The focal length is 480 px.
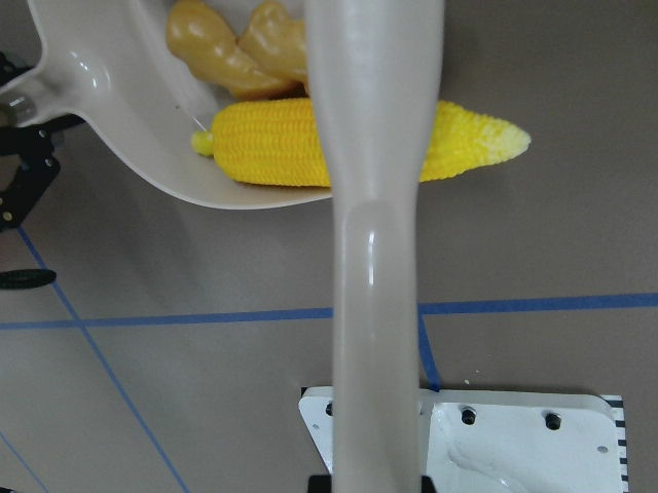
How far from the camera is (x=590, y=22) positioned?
0.740 ft

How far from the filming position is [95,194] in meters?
0.422

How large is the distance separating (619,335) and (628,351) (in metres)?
0.014

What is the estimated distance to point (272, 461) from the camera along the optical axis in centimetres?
53.2

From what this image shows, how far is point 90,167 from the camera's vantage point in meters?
0.406

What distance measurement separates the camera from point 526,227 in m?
0.293

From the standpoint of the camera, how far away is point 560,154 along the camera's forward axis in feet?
0.867

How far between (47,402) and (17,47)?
1.674 ft

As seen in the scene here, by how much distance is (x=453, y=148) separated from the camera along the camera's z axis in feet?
0.708

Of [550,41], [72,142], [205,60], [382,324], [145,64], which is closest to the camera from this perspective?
[382,324]

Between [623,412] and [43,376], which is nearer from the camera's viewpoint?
[623,412]

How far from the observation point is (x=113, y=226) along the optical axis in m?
0.434

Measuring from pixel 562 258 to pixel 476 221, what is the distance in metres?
0.057

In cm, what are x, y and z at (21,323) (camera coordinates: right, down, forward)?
(-38.3, 9.7, 58.8)

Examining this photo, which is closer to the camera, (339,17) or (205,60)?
(339,17)

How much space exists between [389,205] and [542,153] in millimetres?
170

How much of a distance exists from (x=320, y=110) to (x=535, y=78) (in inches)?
6.11

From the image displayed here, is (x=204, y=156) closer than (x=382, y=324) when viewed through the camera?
No

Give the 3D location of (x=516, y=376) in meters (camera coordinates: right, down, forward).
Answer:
(0.138, 0.098, 0.352)

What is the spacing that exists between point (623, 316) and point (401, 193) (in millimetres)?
237

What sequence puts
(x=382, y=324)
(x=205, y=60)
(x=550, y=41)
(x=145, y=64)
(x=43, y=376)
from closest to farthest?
(x=382, y=324), (x=550, y=41), (x=205, y=60), (x=145, y=64), (x=43, y=376)

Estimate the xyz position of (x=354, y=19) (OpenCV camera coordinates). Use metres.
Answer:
(0.007, -0.067, 0.141)

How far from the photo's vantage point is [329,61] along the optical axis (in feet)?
0.473
